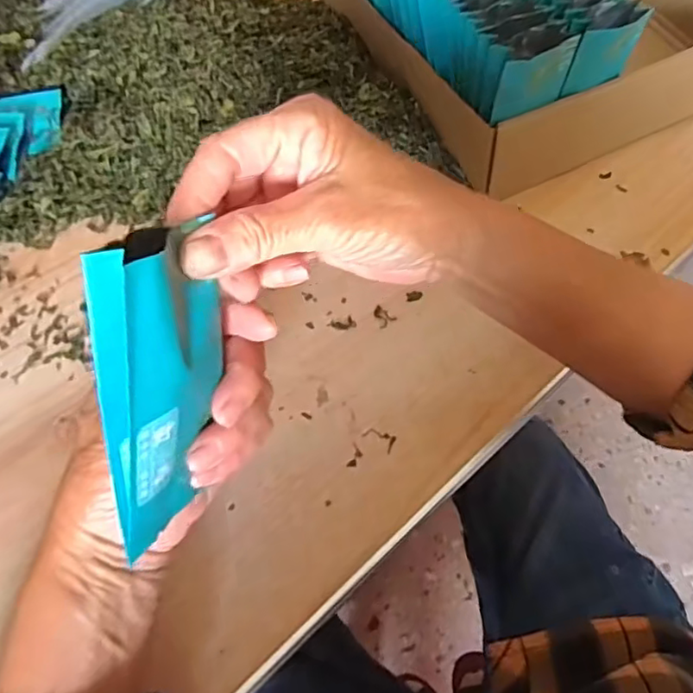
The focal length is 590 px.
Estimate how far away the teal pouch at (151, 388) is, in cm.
22.4
